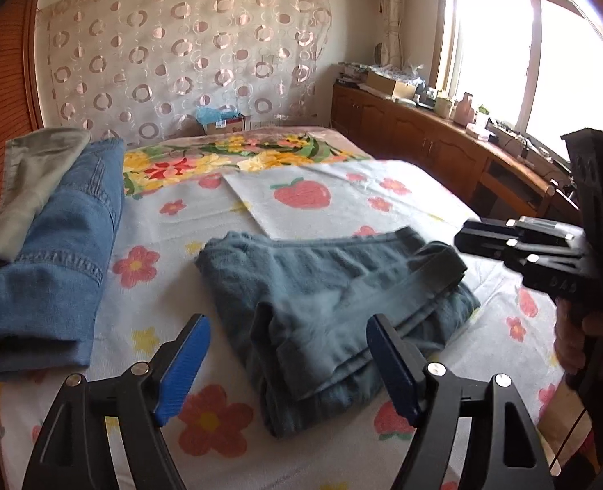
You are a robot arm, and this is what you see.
Is the point at (361,462) farther from the camera than the point at (371,101)? Nope
Find the depth of the point at (105,399). Around 5.1 centimetres.
How far is the point at (112,340) from me, looking through this camera? About 14.7 centimetres.
How much farther into the scene does the point at (244,390) lie than the point at (380,345)? Looks like 5.0 centimetres.
Quick sanity check: the point at (290,252) more than 50 centimetres out from the camera? Nope
